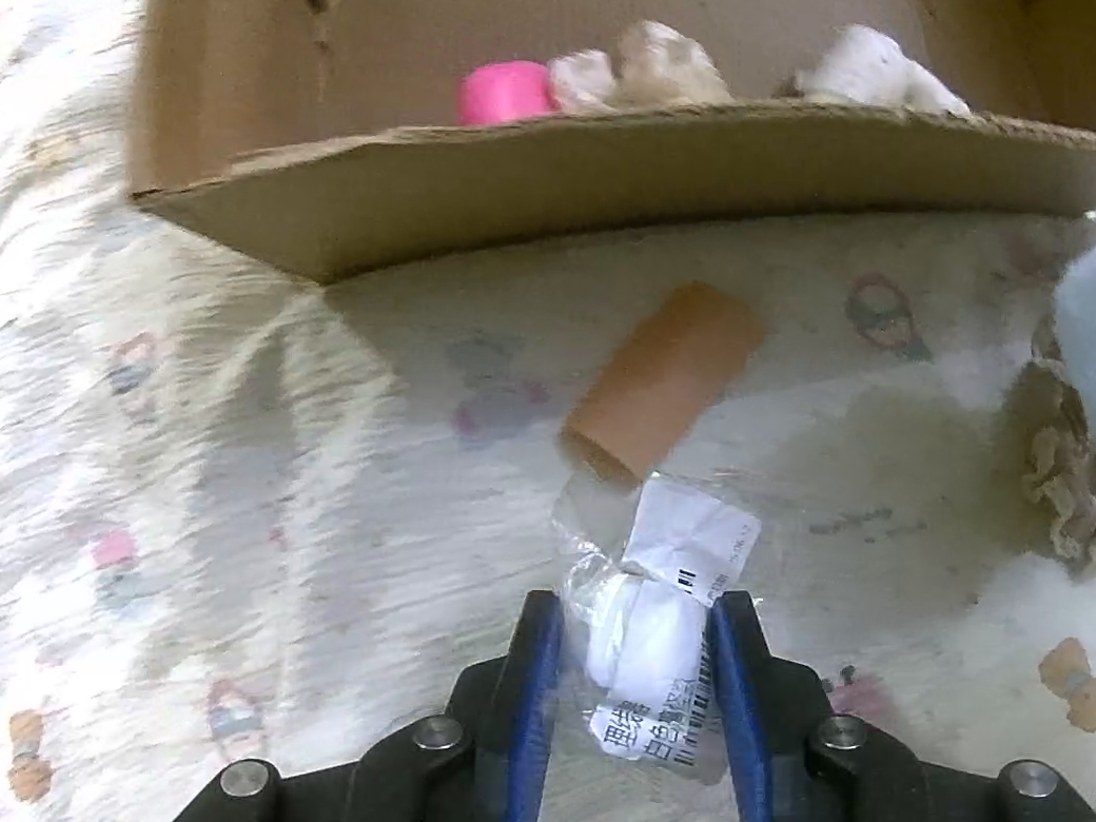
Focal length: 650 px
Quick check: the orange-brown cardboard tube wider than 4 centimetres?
Nope.
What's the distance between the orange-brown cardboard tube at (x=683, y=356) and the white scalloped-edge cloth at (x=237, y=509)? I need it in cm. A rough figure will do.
11 centimetres.
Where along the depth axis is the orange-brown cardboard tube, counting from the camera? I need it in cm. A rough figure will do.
16 centimetres.
